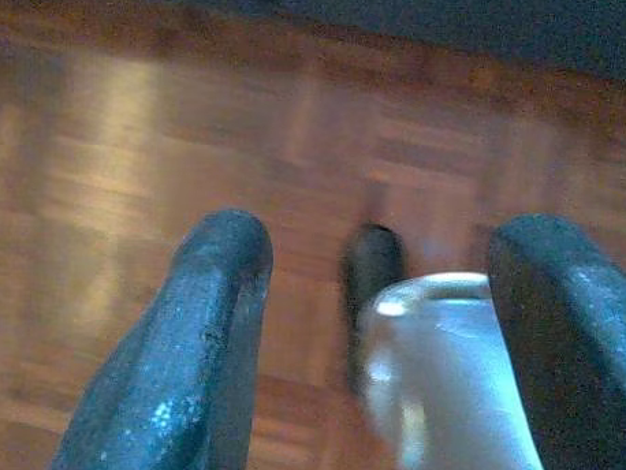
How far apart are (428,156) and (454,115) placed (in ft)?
0.190

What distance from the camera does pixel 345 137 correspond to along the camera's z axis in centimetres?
65.5

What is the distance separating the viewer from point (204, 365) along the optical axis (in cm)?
6.3

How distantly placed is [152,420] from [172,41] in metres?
0.670

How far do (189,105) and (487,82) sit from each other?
358 mm

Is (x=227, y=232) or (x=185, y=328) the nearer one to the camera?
(x=185, y=328)

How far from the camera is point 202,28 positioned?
0.655 meters

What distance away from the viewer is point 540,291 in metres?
0.081

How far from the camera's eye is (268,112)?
25.94 inches

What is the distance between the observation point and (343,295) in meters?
0.660

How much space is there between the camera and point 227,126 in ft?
2.173

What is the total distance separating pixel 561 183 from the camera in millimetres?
635

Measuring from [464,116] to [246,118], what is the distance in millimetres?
260

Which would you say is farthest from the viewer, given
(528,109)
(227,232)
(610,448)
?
(528,109)

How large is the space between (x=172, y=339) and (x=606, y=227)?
67.3 cm

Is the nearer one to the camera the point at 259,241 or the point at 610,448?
the point at 610,448

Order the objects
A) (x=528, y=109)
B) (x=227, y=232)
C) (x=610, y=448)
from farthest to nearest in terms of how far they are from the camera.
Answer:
(x=528, y=109) > (x=227, y=232) > (x=610, y=448)

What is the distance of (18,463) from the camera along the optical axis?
27.69 inches

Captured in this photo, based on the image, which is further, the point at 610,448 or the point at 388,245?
the point at 388,245

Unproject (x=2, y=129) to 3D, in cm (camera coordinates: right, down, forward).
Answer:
(-38.2, -13.1, 68.6)

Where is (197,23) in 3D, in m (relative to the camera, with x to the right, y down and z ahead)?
(-0.139, -0.254, 0.656)

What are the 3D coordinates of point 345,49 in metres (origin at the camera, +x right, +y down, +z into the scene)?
(0.039, -0.221, 0.647)

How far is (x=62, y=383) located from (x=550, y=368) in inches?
28.38
